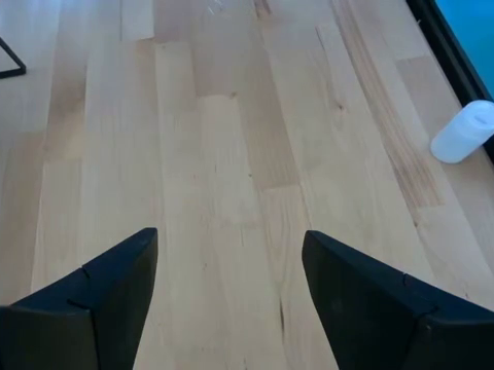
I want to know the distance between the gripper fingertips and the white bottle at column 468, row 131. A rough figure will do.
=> 12 in
